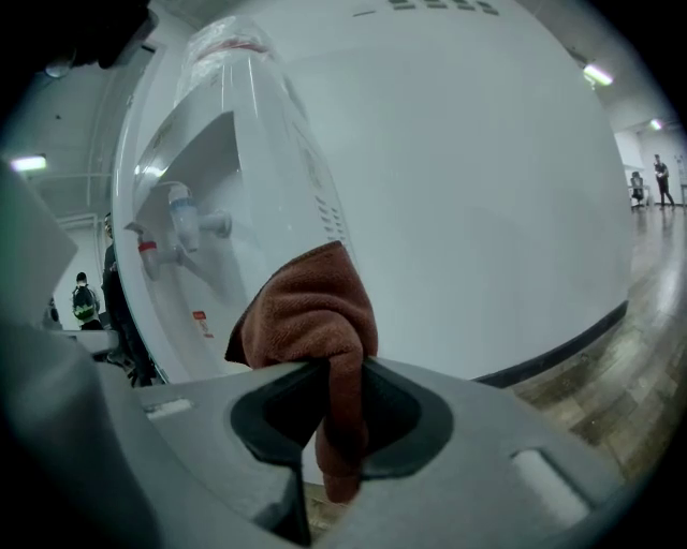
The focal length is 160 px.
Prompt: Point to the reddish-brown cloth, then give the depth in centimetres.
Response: 309,312, 10.0 cm

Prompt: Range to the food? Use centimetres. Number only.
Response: Not in view.

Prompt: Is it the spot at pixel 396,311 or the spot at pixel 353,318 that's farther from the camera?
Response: spot at pixel 396,311

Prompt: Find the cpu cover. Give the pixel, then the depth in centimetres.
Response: Not found.

